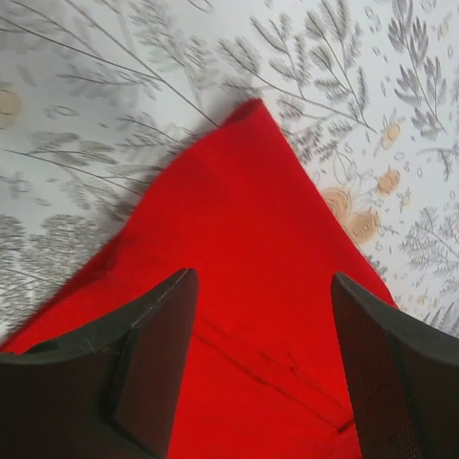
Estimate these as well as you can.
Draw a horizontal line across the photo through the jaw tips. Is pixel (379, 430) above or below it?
Below.

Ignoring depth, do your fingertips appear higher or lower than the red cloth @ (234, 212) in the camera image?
Lower.

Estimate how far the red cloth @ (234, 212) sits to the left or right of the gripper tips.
Left 0.6 inches.

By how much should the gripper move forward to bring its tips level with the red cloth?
2.6 inches.

